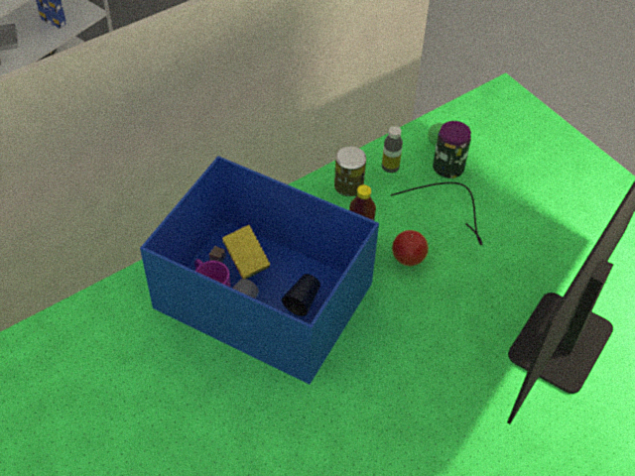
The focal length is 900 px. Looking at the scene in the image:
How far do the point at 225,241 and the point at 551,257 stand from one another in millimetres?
768

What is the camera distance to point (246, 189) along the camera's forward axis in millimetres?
2037

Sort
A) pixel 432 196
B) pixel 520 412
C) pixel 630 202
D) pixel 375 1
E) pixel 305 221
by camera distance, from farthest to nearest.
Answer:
pixel 375 1
pixel 432 196
pixel 305 221
pixel 520 412
pixel 630 202

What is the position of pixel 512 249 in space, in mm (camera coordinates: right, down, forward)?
(464, 27, 2140)

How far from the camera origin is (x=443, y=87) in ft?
11.923

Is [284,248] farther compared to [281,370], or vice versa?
[284,248]

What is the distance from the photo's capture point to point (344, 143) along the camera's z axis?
2930 mm

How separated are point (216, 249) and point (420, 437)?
635mm

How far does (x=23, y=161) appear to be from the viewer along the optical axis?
84.91 inches

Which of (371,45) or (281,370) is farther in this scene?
(371,45)

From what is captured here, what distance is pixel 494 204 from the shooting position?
2.226 m

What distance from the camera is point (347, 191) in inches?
87.12

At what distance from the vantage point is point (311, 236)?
204.3cm

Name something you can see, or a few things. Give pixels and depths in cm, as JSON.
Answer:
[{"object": "can", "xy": [349, 171], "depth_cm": 215.4}]

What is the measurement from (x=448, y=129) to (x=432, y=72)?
155.3cm

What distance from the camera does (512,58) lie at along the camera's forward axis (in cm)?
375.8

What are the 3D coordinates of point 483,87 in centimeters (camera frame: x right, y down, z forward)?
(46.1, -41.7, 249.4)

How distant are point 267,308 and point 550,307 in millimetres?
676
